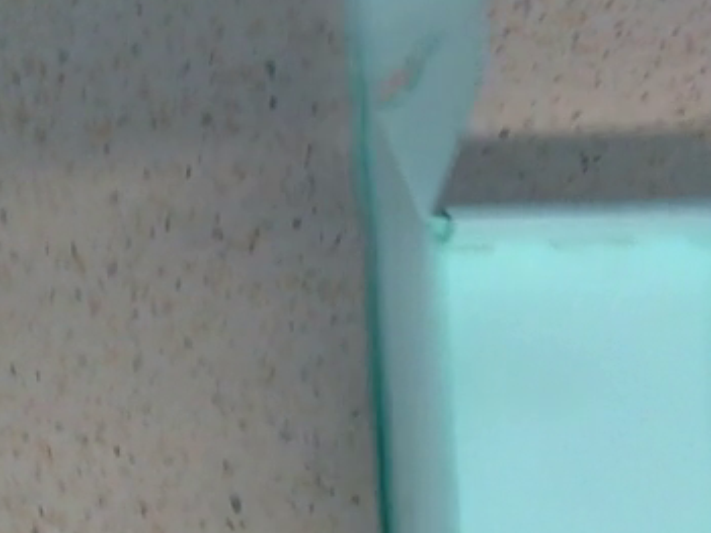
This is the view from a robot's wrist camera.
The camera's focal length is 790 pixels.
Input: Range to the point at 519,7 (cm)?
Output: Approximately 26.6 centimetres.
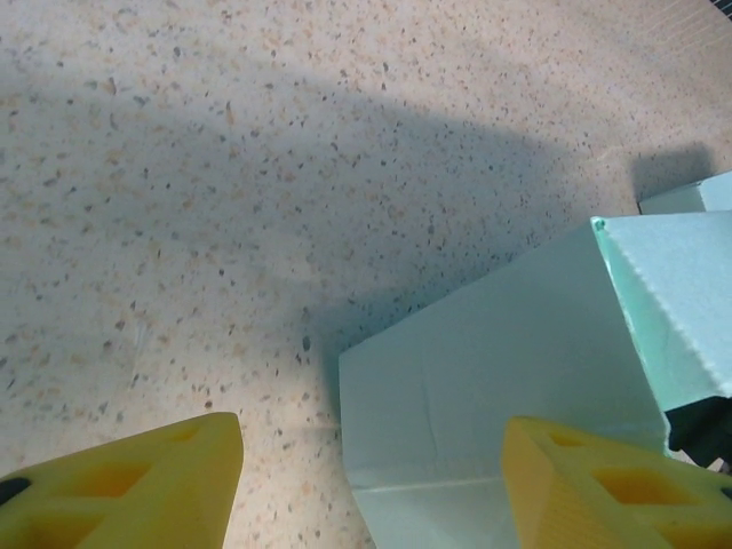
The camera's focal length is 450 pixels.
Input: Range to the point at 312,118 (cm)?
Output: Approximately 19.2 centimetres.
